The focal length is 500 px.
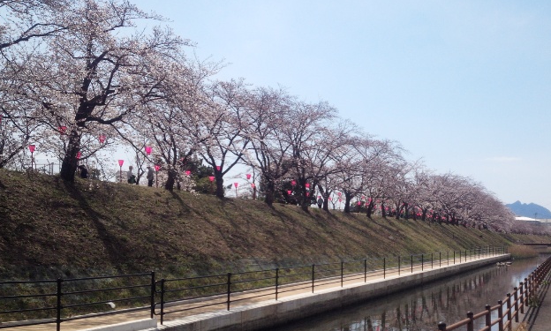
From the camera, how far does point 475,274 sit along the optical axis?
38149mm

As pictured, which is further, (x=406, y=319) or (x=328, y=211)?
(x=328, y=211)

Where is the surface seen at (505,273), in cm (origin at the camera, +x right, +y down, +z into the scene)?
(1812, 849, 3968)

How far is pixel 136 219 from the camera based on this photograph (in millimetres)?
19733

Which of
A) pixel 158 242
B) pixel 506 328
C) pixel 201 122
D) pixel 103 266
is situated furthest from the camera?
pixel 201 122

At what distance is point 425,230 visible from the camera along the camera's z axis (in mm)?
57149

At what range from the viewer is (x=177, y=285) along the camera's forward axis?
16.6 m

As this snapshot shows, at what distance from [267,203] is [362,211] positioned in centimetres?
4079

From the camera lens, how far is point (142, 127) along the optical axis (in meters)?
19.5

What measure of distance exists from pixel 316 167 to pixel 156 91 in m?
22.8

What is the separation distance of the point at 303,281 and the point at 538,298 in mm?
9301

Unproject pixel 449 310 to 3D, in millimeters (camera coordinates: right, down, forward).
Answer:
(6906, 5764, 20042)

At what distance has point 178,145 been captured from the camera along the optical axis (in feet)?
71.3

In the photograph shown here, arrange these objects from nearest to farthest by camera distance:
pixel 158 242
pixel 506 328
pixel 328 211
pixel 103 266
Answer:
pixel 506 328 < pixel 103 266 < pixel 158 242 < pixel 328 211

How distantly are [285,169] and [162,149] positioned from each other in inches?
719

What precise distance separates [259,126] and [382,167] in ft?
52.0

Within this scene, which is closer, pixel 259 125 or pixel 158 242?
pixel 158 242

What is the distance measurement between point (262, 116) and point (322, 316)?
67.3 feet

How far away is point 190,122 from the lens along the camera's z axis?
21674 mm

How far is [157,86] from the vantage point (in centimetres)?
1927

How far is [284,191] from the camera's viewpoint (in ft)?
145

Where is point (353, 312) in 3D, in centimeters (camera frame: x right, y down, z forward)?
(292, 551, 1882)

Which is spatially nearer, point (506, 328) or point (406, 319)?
point (506, 328)
